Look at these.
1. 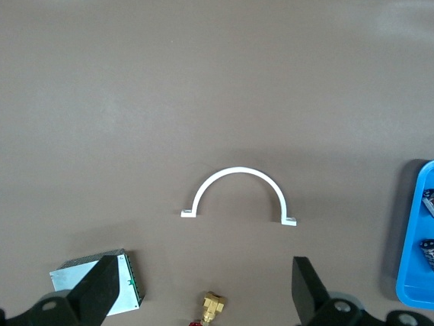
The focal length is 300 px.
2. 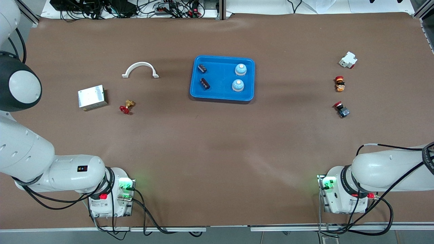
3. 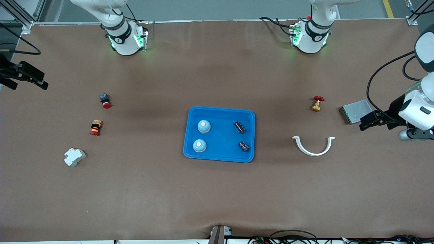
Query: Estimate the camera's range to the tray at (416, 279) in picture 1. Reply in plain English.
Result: Roughly 533mm.
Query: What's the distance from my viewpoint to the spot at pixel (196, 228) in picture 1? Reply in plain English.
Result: Close to 527mm.
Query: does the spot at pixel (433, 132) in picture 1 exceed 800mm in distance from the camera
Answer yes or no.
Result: no
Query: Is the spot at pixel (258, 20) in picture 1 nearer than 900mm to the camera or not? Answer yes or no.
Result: yes
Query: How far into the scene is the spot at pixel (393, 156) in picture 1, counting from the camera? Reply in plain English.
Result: 515mm or so.
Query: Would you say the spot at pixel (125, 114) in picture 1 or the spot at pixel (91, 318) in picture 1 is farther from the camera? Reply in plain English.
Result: The spot at pixel (125, 114) in picture 1 lies farther out.
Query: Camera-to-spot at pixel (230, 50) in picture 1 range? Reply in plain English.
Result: The depth is 501mm.
